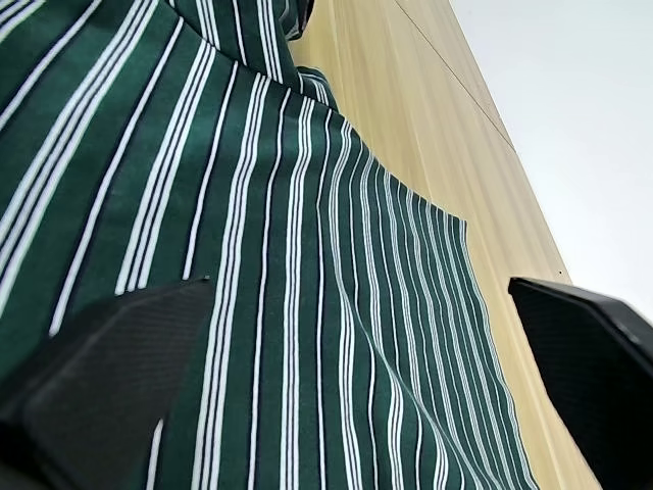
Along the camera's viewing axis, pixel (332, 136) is 10.2 in out.
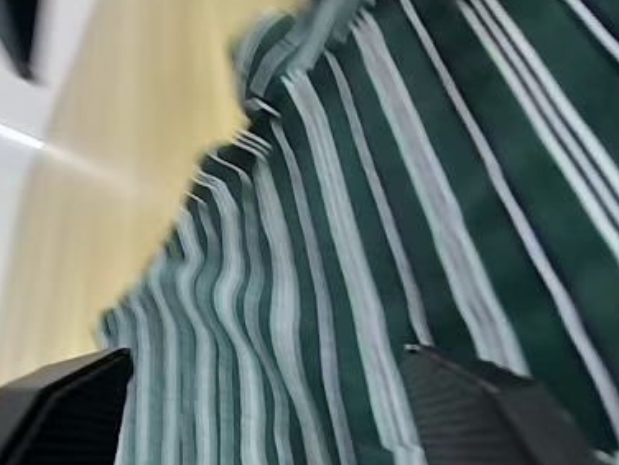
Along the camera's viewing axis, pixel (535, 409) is 2.7 in out.
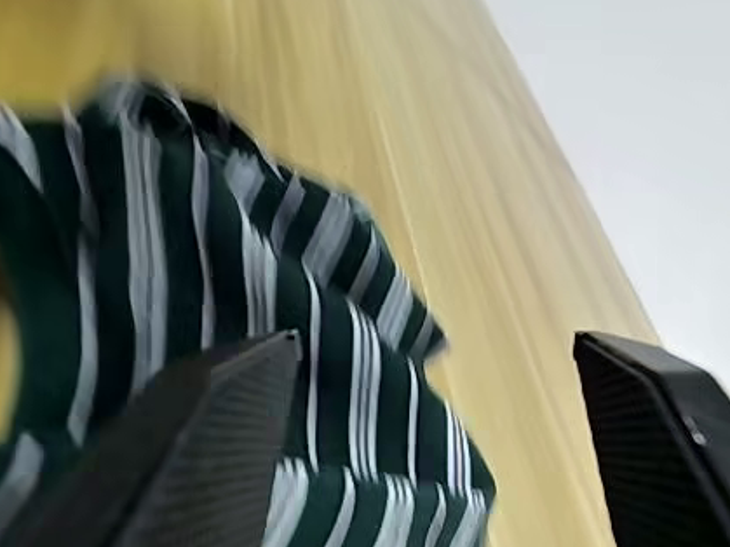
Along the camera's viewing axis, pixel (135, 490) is 2.2 in out.
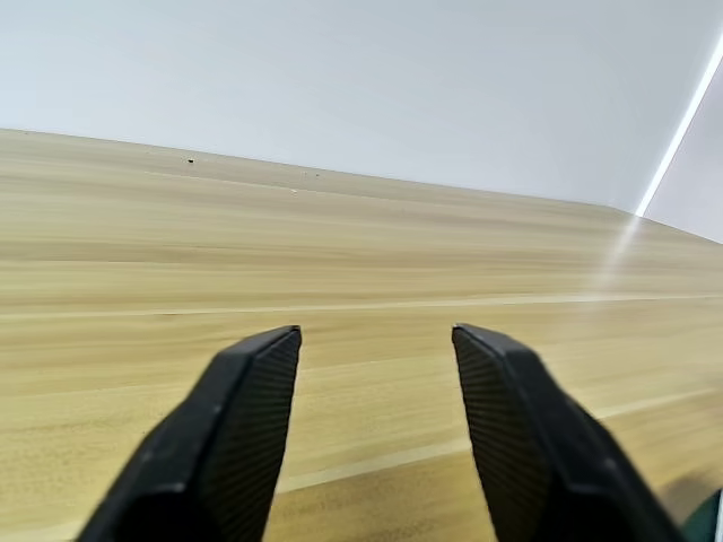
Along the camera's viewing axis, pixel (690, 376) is 9.5 in out.
